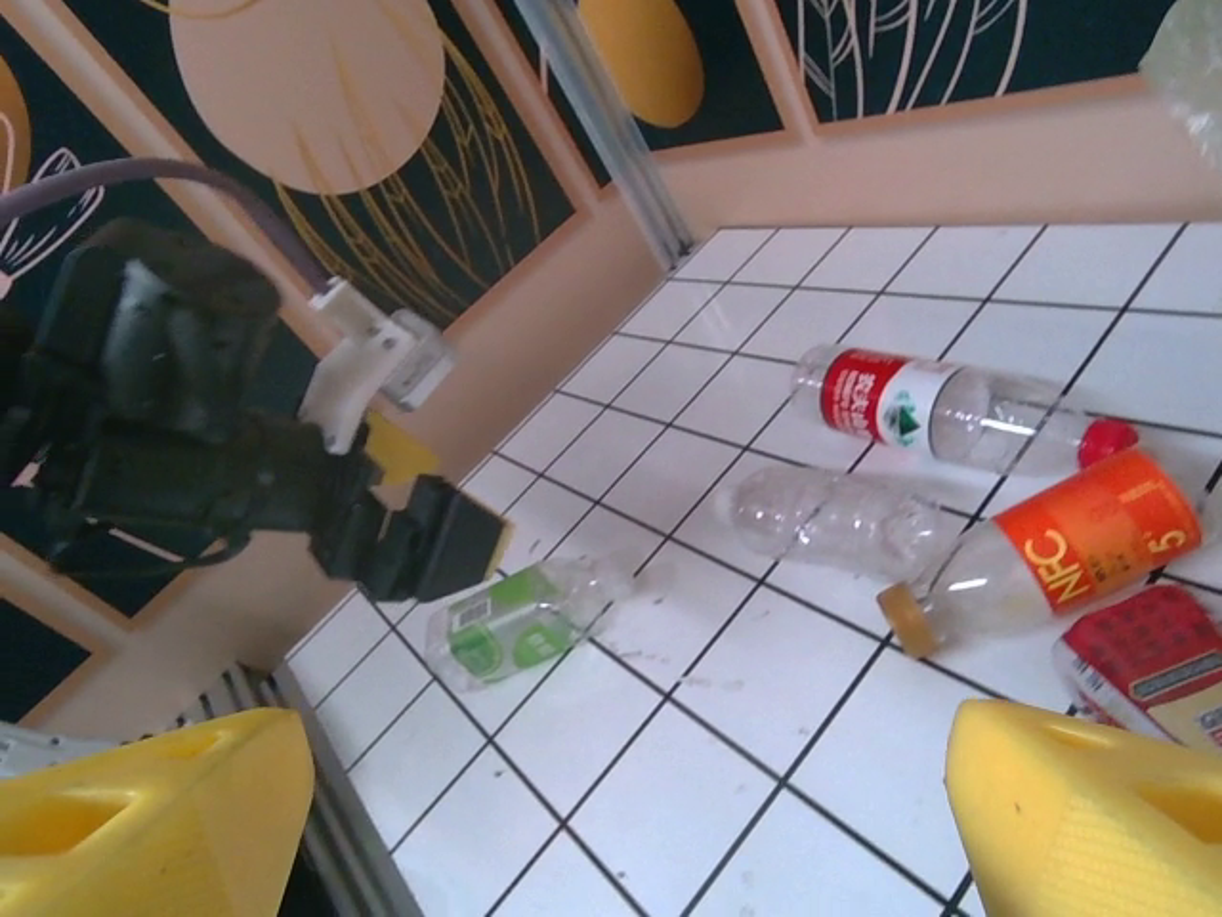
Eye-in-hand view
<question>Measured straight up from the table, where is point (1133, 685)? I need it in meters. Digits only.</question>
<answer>0.065</answer>
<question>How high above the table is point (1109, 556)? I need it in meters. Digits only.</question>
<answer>0.044</answer>
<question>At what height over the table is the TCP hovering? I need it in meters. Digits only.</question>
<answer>0.314</answer>
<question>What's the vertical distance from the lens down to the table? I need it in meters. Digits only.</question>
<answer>0.390</answer>
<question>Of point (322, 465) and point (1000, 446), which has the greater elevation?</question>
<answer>point (322, 465)</answer>
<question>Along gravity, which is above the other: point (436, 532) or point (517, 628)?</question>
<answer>point (436, 532)</answer>
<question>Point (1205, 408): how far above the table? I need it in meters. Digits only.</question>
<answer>0.000</answer>
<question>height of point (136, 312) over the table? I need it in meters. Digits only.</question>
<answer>0.360</answer>
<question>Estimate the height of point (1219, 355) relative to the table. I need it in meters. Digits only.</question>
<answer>0.000</answer>
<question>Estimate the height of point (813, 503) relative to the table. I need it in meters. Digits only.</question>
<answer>0.015</answer>
